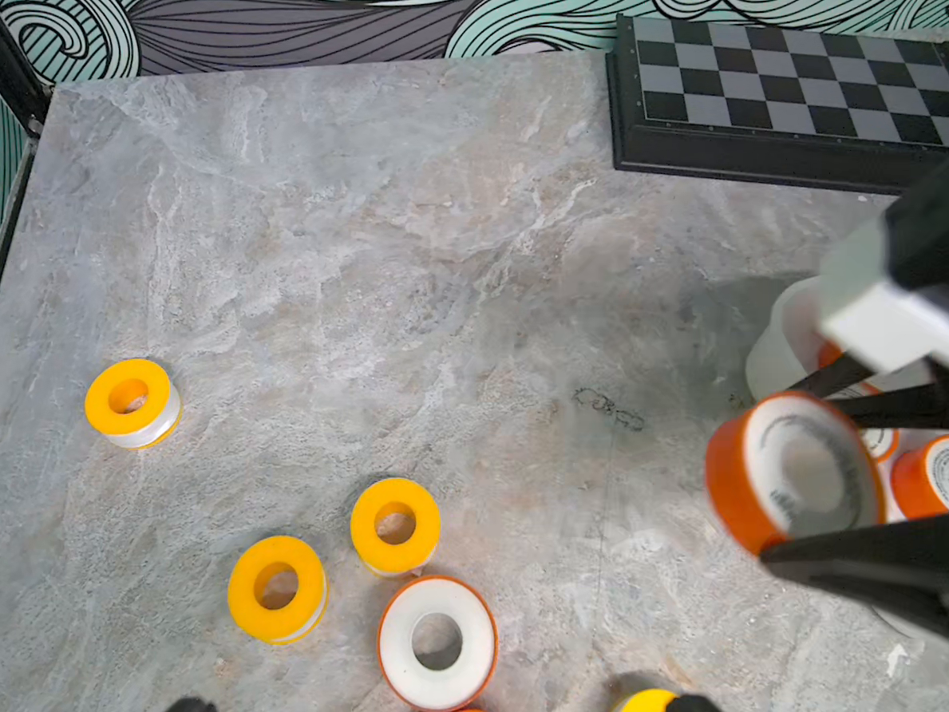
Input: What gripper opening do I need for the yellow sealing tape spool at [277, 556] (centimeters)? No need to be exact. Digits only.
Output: 6
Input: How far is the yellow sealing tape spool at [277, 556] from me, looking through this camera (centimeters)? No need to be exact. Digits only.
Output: 34
